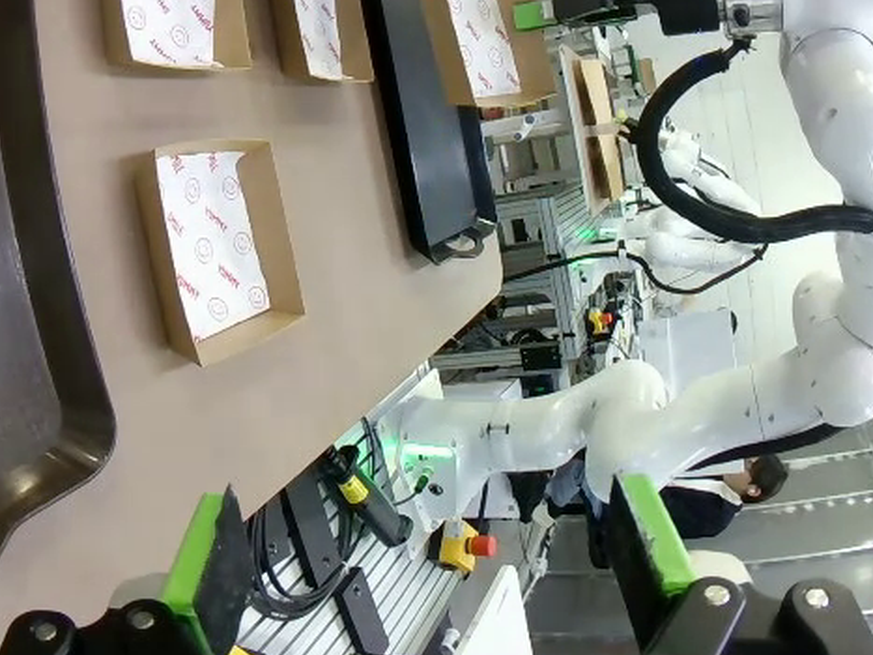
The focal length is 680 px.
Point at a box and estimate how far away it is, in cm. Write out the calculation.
Location: (255, 169)
Edges: (198, 141), (241, 350)
Apparent size = √((241 − 198)² + (350 − 141)²) = 213 px
Actual size ≈ 15.7 cm
Distance = focal length × actual size / apparent size = 680 × 15.7 / 213 = 50.1 cm
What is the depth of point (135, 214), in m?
0.41
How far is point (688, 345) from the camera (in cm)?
263.8
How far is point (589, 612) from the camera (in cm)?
348.7
